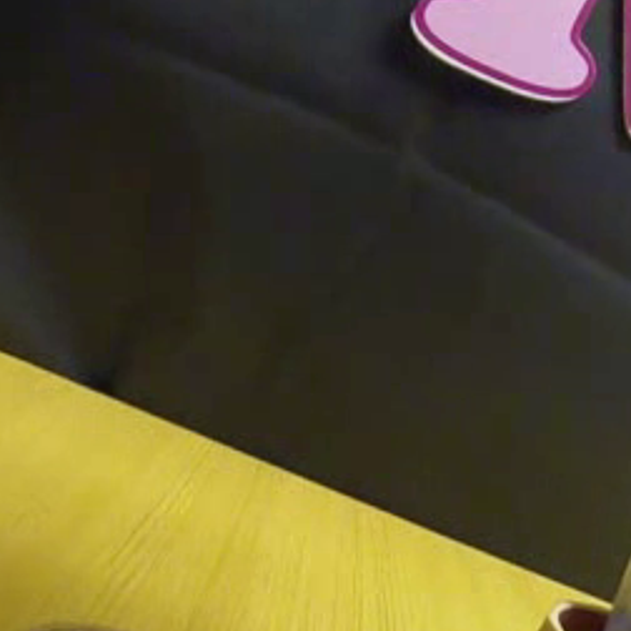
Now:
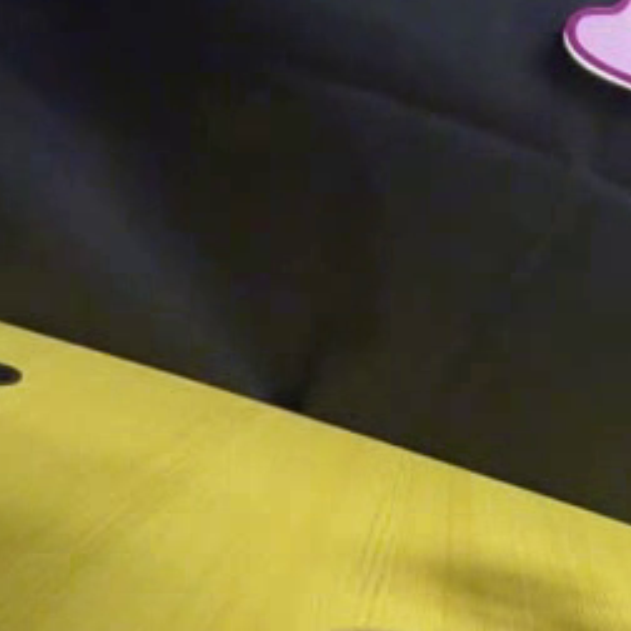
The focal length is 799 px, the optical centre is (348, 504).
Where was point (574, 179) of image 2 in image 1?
[408, 168]
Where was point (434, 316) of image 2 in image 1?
[249, 304]
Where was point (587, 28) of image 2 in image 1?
[437, 10]
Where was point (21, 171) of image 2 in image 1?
out of view
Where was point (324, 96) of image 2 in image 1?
[159, 69]
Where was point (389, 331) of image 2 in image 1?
[202, 317]
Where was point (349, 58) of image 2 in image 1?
[190, 32]
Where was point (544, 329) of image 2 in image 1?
[362, 324]
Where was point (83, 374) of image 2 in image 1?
out of view
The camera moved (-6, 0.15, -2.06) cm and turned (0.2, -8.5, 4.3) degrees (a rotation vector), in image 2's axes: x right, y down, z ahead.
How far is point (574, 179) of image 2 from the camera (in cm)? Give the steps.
In image 1: (408, 168)
Lens distortion: too large to triangulate
Depth by eye ≈ 46.5 cm
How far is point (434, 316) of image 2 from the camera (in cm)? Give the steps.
In image 1: (249, 304)
Lens distortion: too large to triangulate
Depth by eye ≈ 54.7 cm
